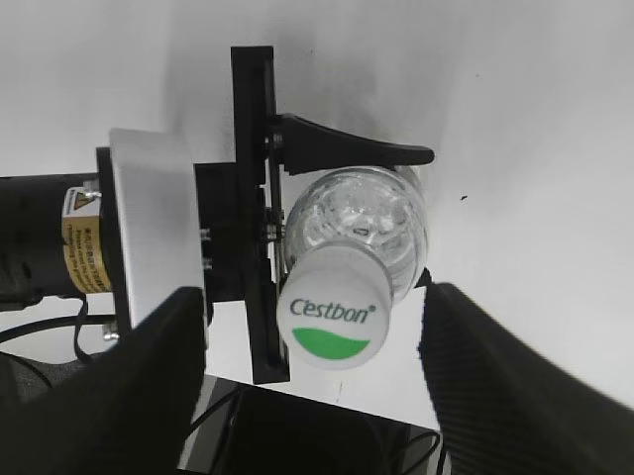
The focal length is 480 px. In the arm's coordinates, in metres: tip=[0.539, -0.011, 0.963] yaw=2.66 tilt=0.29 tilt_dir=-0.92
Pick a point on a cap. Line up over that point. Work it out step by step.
Cap: at (335, 299)
Spot straight below the gripper: (325, 300)
Offset right in the picture ≈ 0.003 m
Offset up in the picture ≈ 0.001 m
Picture right, in the arm's axes = (cos(yaw), sin(yaw)) = (cos(2.66), sin(2.66)) = (-0.886, 0.463)
Picture up, in the arm's axes = (-sin(yaw), cos(yaw)) = (-0.463, -0.886)
Move = offset right * picture right + offset up * picture up = 0.003 * (-0.886, 0.463) + 0.001 * (-0.463, -0.886) = (-0.003, 0.001) m
Target = tip + move = (0.539, -0.011) + (-0.003, 0.001) = (0.536, -0.010) m
Length of the move = sqrt((-0.003)^2 + 0.001^2) = 0.003 m
Lined up before moving (within 0.02 m)? 0.003 < 0.02, so yes
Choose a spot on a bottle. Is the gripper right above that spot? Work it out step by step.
Bottle: at (374, 257)
Spot straight below the gripper: (325, 300)
Offset right in the picture ≈ 0.011 m
Offset up in the picture ≈ 0.006 m
Picture right, in the arm's axes = (cos(yaw), sin(yaw)) = (cos(2.66), sin(2.66)) = (-0.886, 0.463)
Picture up, in the arm's axes = (-sin(yaw), cos(yaw)) = (-0.463, -0.886)
Move = offset right * picture right + offset up * picture up = 0.011 * (-0.886, 0.463) + 0.006 * (-0.463, -0.886) = (-0.013, 0.000) m
Target = tip + move = (0.539, -0.011) + (-0.013, 0.000) = (0.526, -0.011) m
Length of the move = sqrt((-0.013)^2 + 0.000^2) = 0.013 m
Lined up (within 0.02 m)? 0.013 < 0.02, so yes
